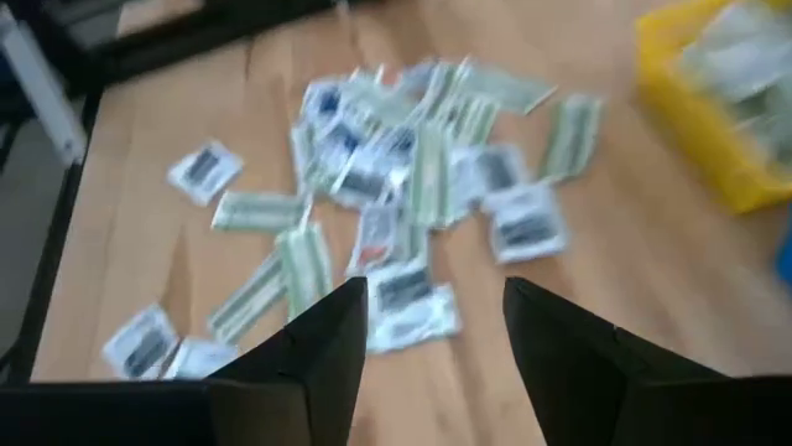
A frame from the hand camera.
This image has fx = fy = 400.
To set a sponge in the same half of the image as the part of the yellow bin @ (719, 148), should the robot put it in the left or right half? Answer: Right
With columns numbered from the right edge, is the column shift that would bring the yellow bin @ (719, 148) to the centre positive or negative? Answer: Positive
